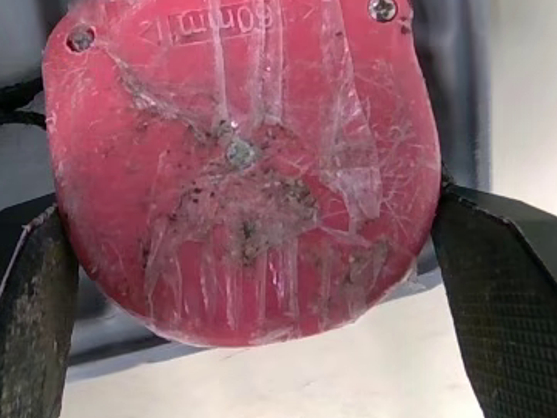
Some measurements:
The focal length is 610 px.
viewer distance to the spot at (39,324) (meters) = 0.08
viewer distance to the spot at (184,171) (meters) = 0.09
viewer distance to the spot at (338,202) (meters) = 0.09
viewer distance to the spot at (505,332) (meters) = 0.08
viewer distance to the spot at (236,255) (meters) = 0.09
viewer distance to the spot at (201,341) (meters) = 0.09
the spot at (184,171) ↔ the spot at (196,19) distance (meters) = 0.02
